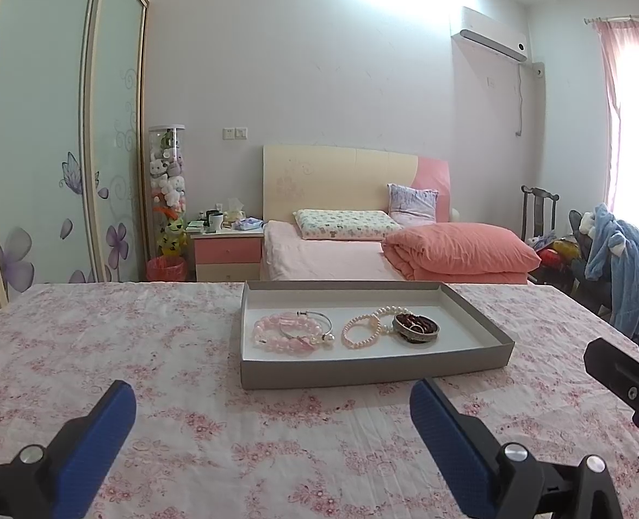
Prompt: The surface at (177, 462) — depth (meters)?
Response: Somewhere near 0.205 m.

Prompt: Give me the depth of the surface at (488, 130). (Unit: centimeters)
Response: Depth: 260.5 cm.

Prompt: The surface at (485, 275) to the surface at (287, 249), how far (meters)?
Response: Close to 1.033 m.

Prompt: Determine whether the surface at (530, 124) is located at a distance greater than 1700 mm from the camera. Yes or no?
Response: Yes.

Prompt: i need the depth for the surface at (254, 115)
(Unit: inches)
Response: It's about 87.2 in away.

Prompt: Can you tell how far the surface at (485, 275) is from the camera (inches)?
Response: It's 55.3 in away.

